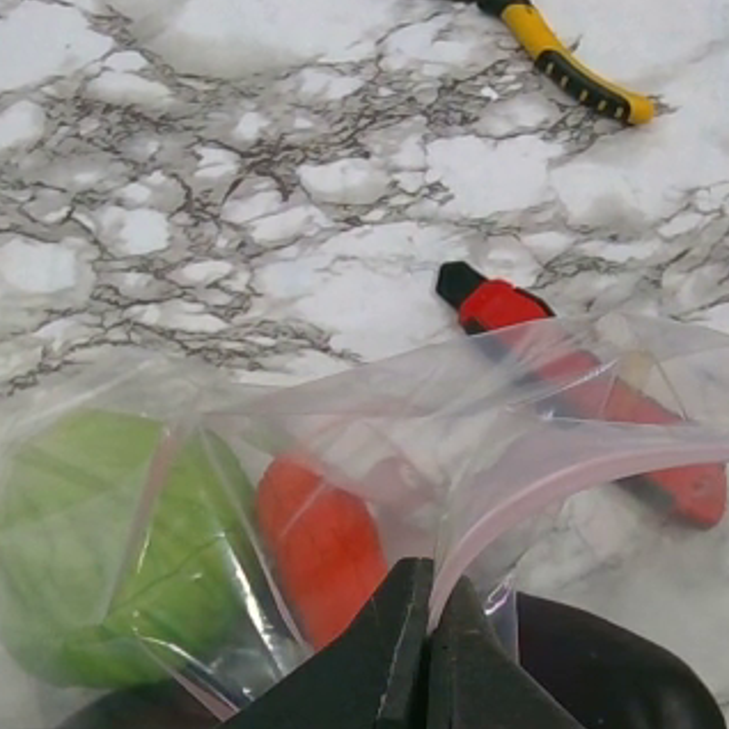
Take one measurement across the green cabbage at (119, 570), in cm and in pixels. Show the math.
Actual size ≈ 9.2 cm
Edge pixels: (119, 413), (119, 686)
Apparent size = 686 - 413 = 273 px
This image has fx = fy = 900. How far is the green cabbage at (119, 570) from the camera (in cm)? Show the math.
Distance from the camera = focal length × actual size / apparent size = 900 × 9.2 / 273 = 30.3 cm
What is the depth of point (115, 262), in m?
0.38
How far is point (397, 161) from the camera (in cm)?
40.6
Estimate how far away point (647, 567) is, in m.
0.39
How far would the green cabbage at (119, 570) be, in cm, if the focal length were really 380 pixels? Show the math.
Distance from the camera = focal length × actual size / apparent size = 380 × 9.2 / 273 = 12.8 cm
